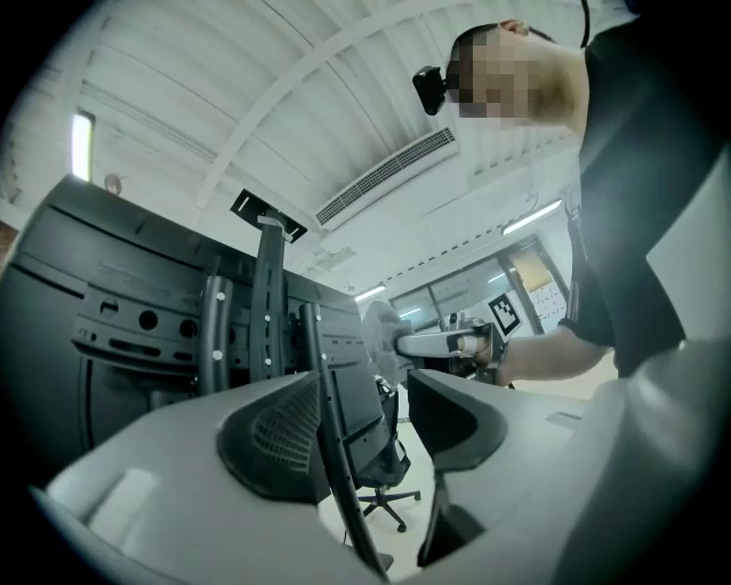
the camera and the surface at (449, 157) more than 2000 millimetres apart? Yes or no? No
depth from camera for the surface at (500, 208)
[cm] 232.5 centimetres.
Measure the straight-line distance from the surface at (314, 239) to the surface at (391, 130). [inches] Around 57.2 inches.
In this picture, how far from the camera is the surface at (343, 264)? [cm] Estimated at 266.4 centimetres.
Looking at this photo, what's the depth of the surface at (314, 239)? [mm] It's about 2078 millimetres away.
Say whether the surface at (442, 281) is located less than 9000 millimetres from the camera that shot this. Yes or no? Yes
